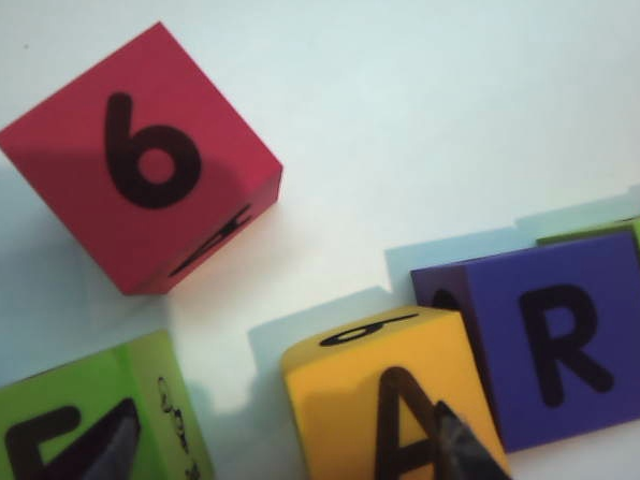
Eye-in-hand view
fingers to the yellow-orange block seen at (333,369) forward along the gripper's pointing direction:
0.024 m.
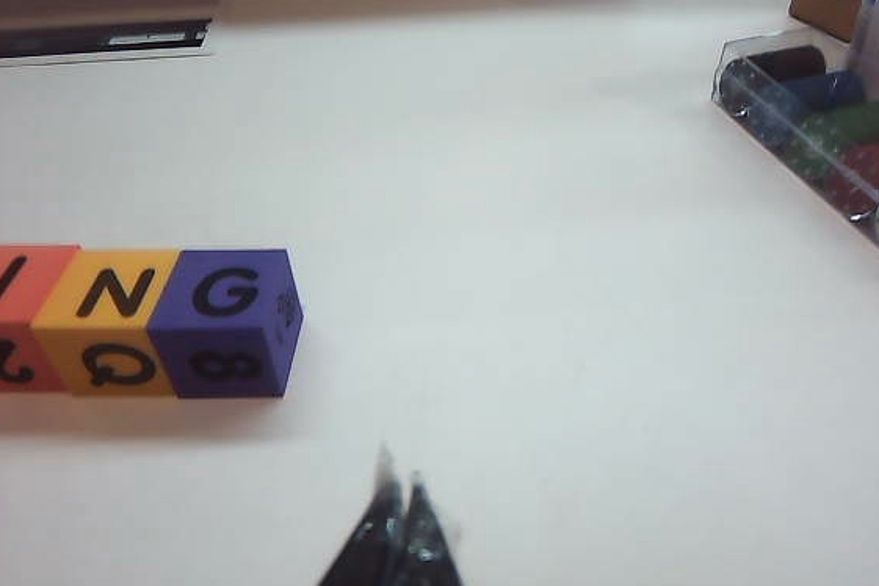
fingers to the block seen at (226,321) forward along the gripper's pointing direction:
0.182 m.
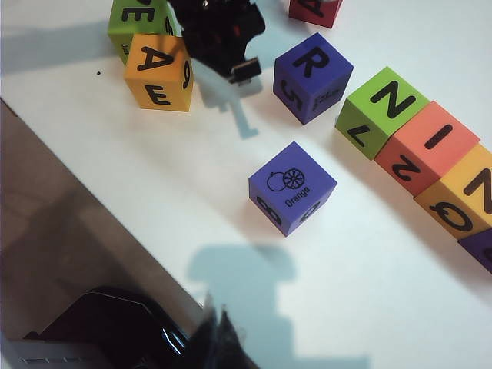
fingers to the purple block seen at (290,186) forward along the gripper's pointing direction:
0.177 m.
